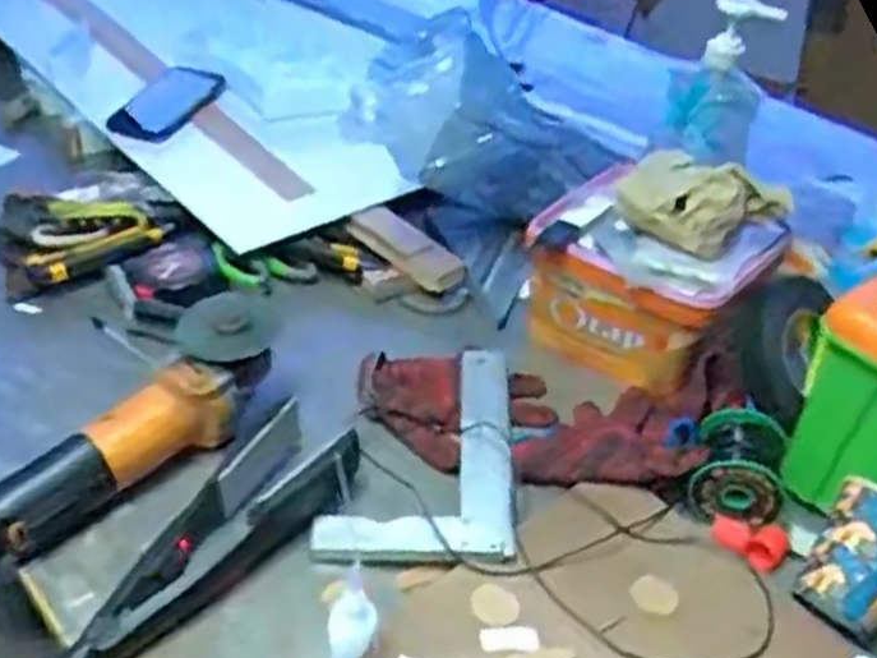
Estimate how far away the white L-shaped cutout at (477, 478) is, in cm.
80.3
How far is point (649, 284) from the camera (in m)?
0.852
